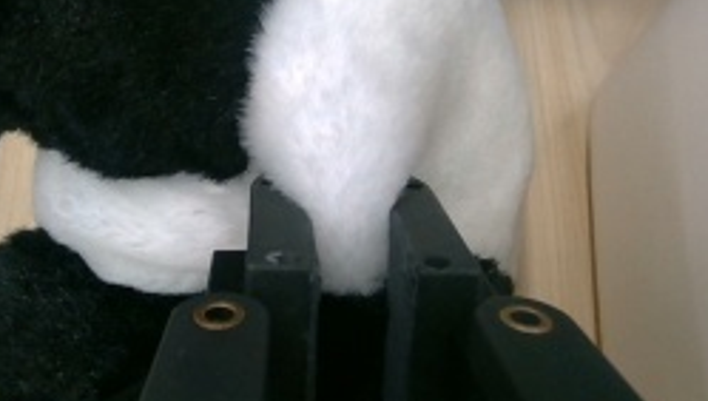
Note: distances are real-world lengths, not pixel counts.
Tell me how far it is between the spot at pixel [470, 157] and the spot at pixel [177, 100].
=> About 5.6 cm.
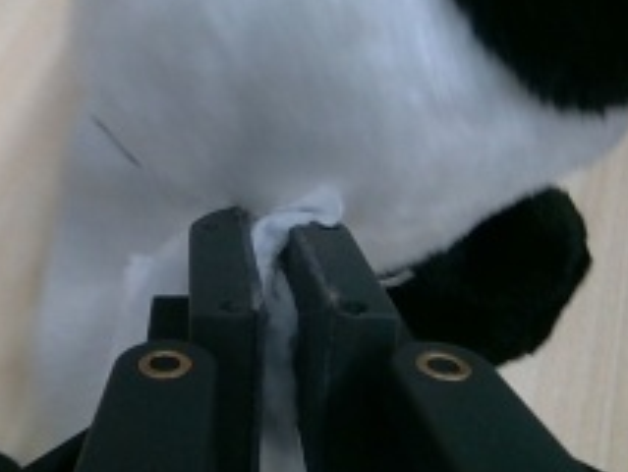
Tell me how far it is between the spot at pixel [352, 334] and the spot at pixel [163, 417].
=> About 2.5 cm.
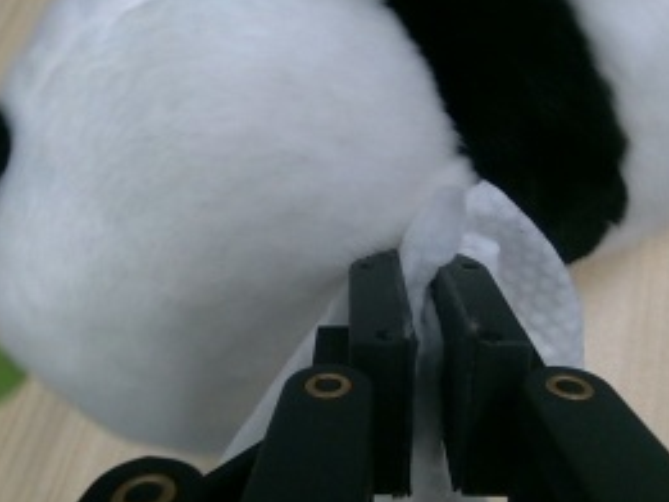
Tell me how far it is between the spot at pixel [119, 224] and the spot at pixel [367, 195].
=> About 5.2 cm.
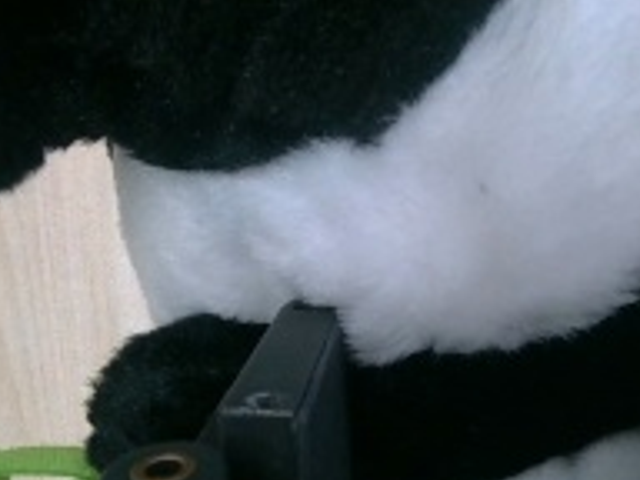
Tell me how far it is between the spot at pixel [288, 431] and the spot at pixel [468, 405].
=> About 2.7 cm.
